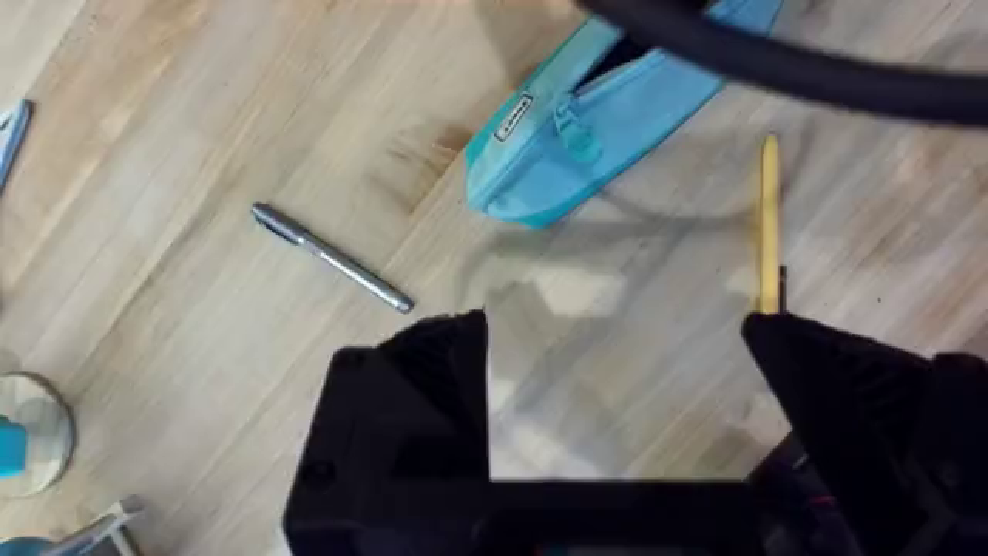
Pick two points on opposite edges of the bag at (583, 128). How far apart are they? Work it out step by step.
Physical span ≈ 8.3 cm
Edge pixels: (533, 73), (621, 170)
Apparent span = √((621 − 533)² + (170 − 73)²) = 131 px
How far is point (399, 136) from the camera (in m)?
0.405
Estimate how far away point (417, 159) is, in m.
0.403
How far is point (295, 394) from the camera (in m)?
0.424
